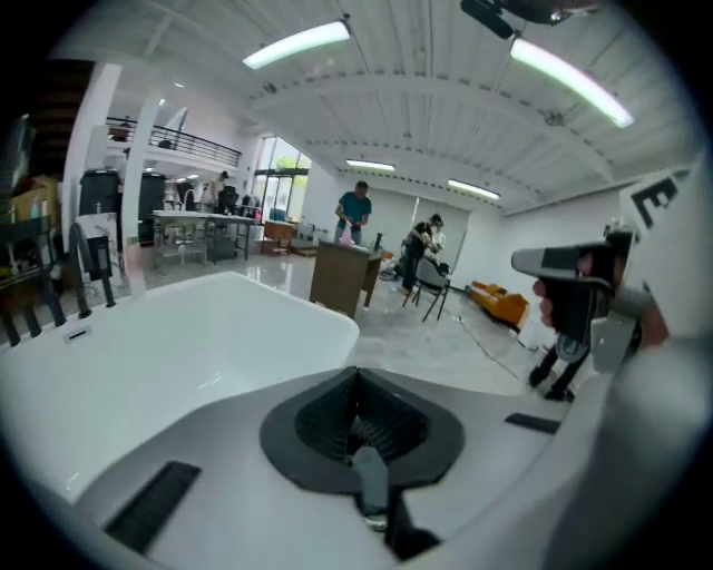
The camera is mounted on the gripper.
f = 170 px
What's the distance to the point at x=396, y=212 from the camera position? 5.56 m.
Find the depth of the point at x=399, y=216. 5.57 m.
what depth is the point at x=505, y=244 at 4.14 m.
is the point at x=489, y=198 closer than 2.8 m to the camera No.
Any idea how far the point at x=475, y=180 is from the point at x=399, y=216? 2.71 m.
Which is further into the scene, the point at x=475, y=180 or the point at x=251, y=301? The point at x=475, y=180.
